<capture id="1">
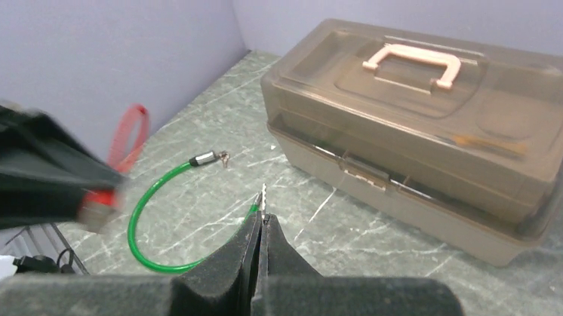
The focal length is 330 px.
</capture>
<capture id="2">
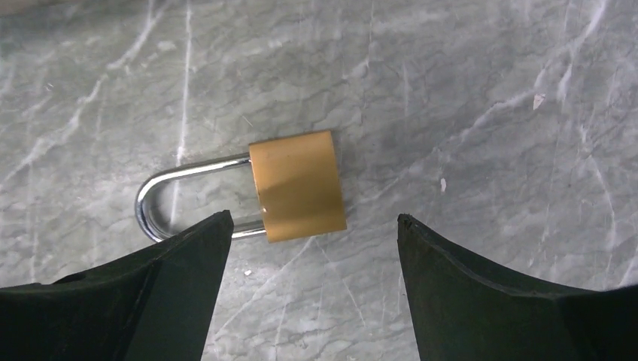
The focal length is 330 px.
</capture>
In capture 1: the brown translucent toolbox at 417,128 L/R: right
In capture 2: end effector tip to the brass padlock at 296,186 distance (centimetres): 3.3
